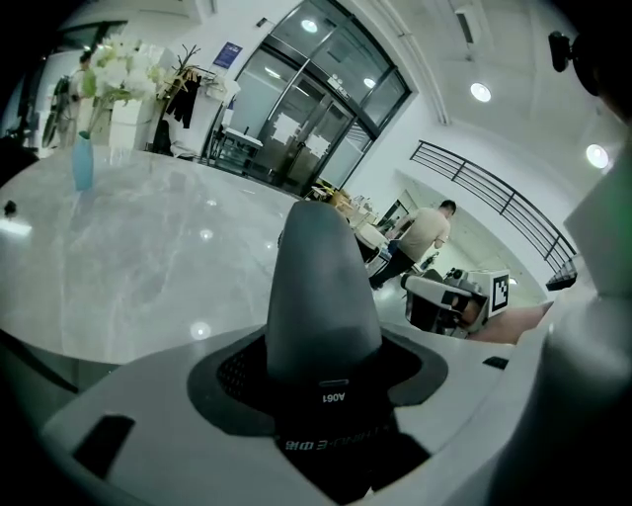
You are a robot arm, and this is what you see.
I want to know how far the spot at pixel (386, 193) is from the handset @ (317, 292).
498 cm
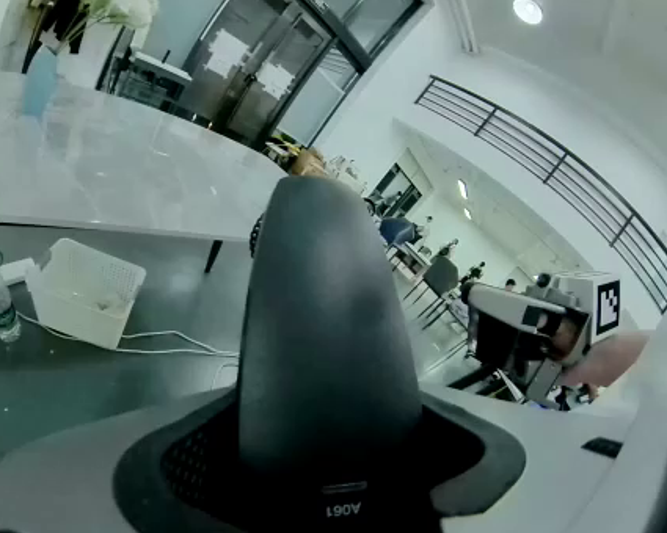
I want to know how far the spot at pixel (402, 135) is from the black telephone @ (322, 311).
558 cm
